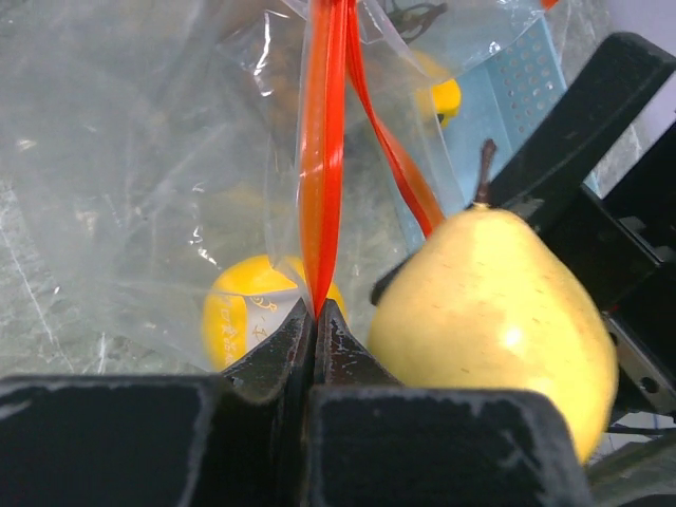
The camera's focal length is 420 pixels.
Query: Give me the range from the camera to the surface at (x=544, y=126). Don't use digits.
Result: Six inches.
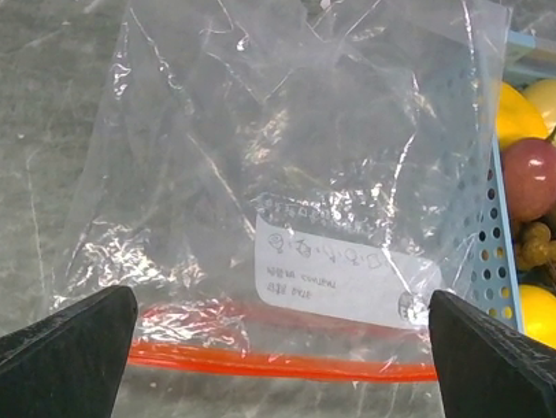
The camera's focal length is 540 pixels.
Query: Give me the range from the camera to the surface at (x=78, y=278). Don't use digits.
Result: Thirteen inches.
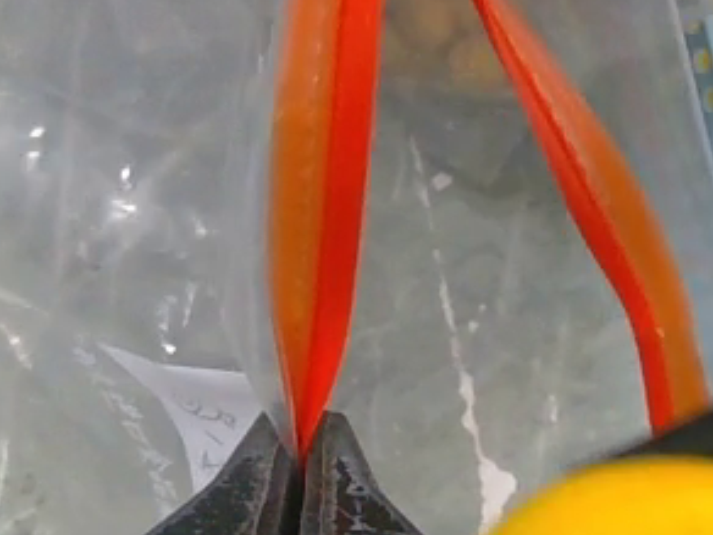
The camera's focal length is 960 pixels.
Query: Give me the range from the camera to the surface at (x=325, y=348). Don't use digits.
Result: Five inches.
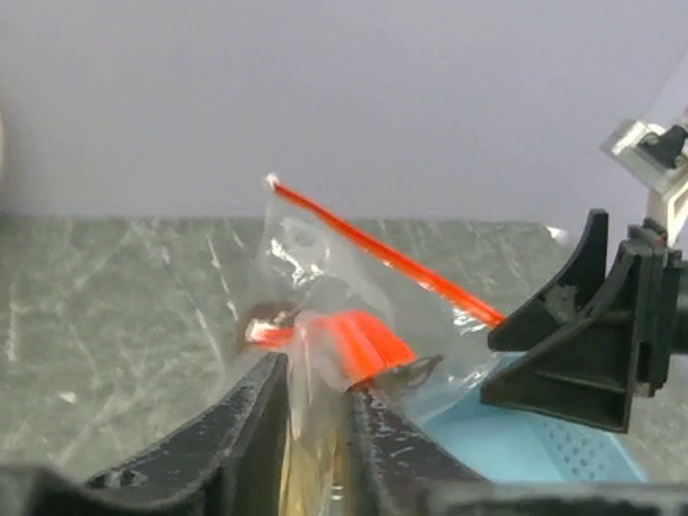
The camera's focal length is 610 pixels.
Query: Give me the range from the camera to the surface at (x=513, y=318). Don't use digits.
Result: Sixteen inches.
